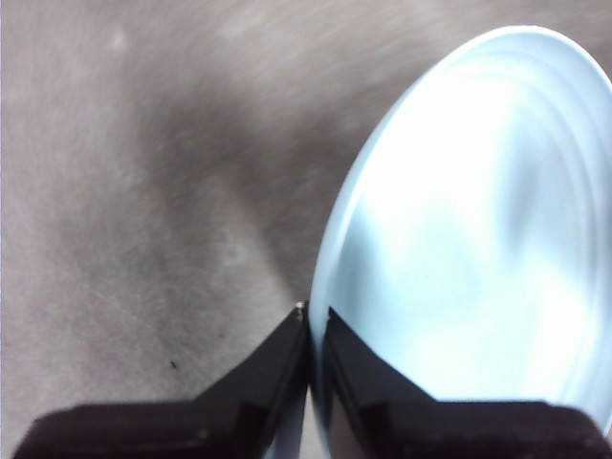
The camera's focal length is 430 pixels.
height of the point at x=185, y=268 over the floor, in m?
0.000 m
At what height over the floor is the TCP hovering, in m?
0.120 m
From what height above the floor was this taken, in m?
0.255 m
